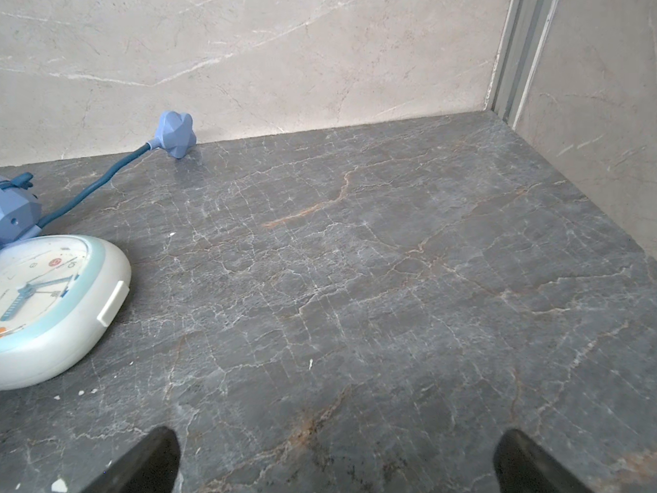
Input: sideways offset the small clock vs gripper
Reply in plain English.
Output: Best guess: 7.3 in left.
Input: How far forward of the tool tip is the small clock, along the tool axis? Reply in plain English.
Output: It's 4.1 in.
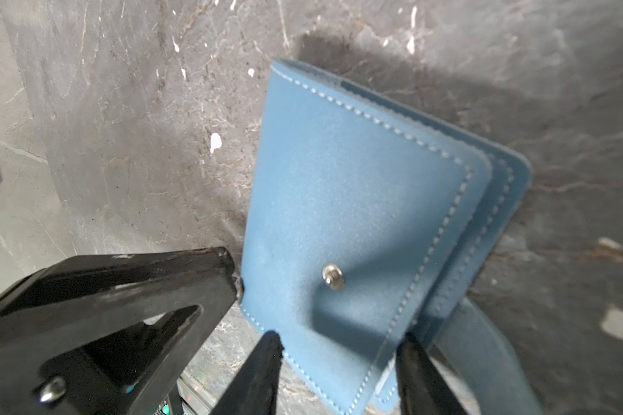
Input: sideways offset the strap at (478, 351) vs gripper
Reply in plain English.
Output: Best guess: 1.5 in right.
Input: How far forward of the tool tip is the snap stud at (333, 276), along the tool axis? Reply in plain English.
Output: It's 0.3 in.
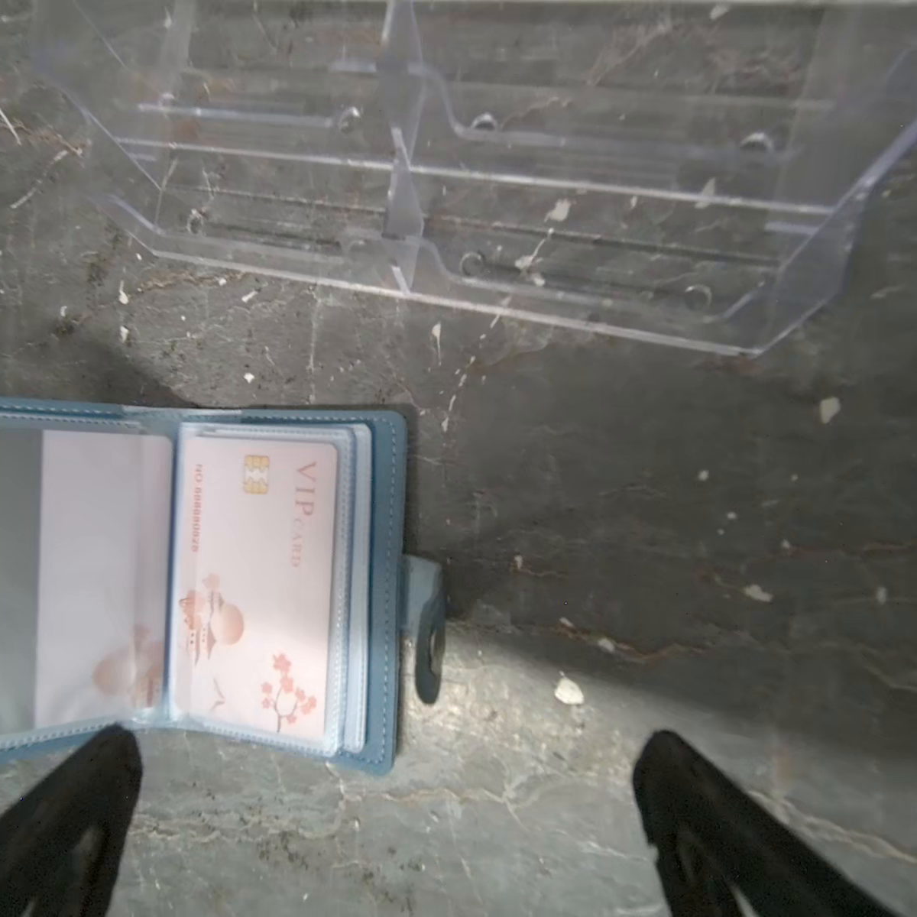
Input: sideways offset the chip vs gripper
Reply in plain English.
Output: Best guess: 1.6 in left.
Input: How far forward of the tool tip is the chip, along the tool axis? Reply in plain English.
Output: It's 3.3 in.
